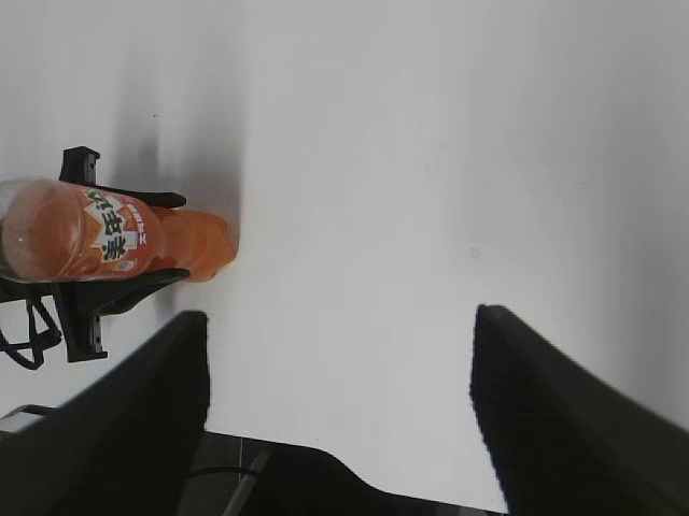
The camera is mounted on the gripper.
<question>Checking: how far is the spot at pixel (423, 177) from my camera right now in centimetres? Format: JSON</question>
<answer>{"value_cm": 41.5}</answer>
<question>If I drew a straight line from the spot at pixel (86, 198) to the spot at pixel (75, 168), how long would it be in centimetres? Format: JSON</question>
<answer>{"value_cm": 11.6}</answer>
<question>the spot at pixel (263, 477) vs the spot at pixel (417, 277), which is further away
Format: JSON</question>
<answer>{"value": "spot at pixel (263, 477)"}</answer>
<question>The spot at pixel (75, 168) is less than 80 centimetres from camera, true? Format: JSON</question>
<answer>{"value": true}</answer>
<question>Between the spot at pixel (166, 292) and the spot at pixel (86, 198), which is at greater depth? Format: JSON</question>
<answer>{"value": "spot at pixel (166, 292)"}</answer>
<question>Need depth of the spot at pixel (627, 87) from the camera. I need it in centimetres. Format: JSON</question>
<answer>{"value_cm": 37.3}</answer>
<question>If you stretched a string from the spot at pixel (263, 477) straight to the spot at pixel (417, 277), how long would it be in centimetres? Format: JSON</question>
<answer>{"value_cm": 26.0}</answer>
